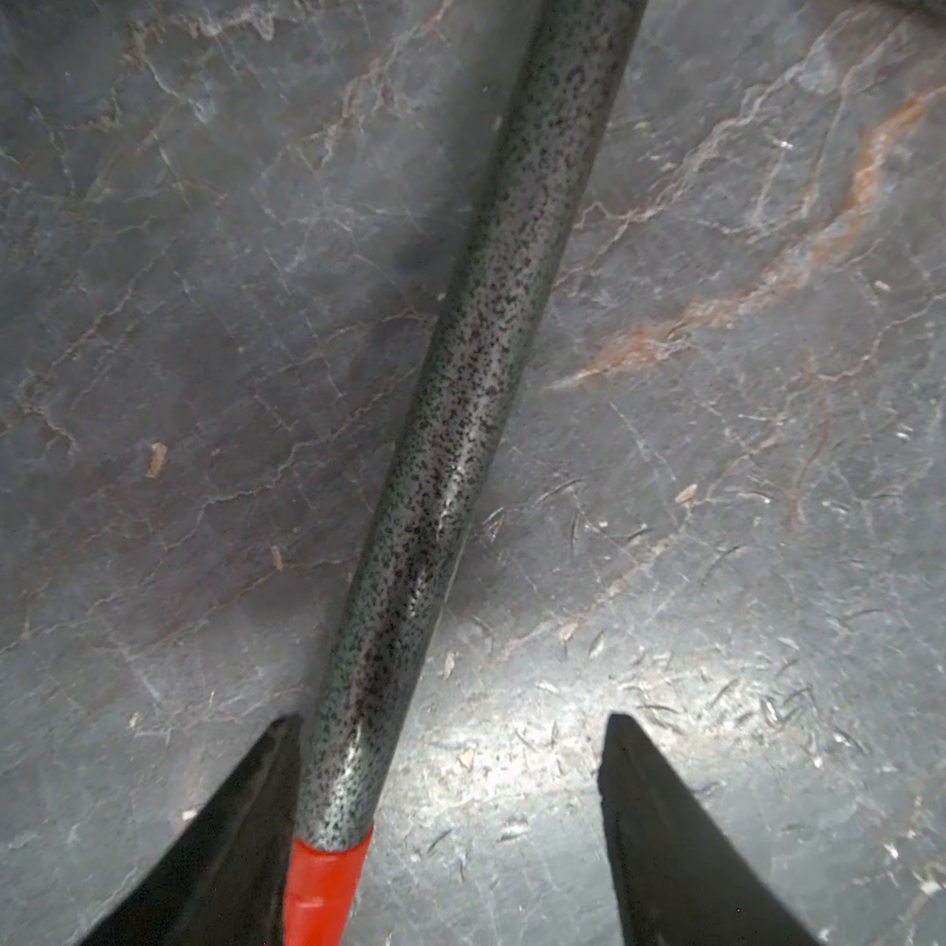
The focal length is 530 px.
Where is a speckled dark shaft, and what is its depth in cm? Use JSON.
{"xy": [587, 31], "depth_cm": 11.4}
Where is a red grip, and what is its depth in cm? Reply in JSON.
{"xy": [325, 875], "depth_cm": 12.5}
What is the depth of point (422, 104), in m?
0.137
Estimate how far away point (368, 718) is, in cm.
12.2
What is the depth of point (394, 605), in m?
0.120
